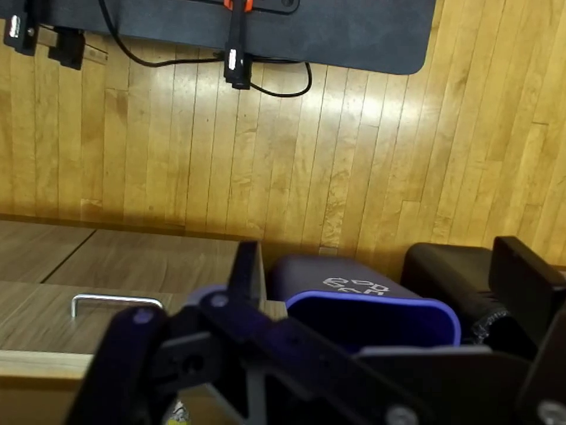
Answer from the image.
Input: Tell me if the spot at pixel (232, 153) is nearer to the camera than 1.8 m.
1: No
2: Yes
Output: 2
Input: Is the purple bin @ (338, 280) or the spot at pixel (365, 140) the nearer one?
1: the purple bin @ (338, 280)
2: the spot at pixel (365, 140)
Output: 1
Input: How far into the scene is the dark bin @ (447, 271), counting from the camera?
1: 0.5 m
2: 1.1 m
Output: 2
Input: what depth is the spot at pixel (500, 20) at
1: 1.2 m
2: 2.0 m
Output: 1
Input: Range to the spot at pixel (479, 130)?
1: 0.6 m
2: 2.6 m
3: 1.3 m
Output: 3
Input: How far is the purple bin @ (338, 280) from the dark bin @ (447, 271)?
1: 1.0 m
2: 0.6 m
3: 0.3 m
4: 1.9 m
Output: 3
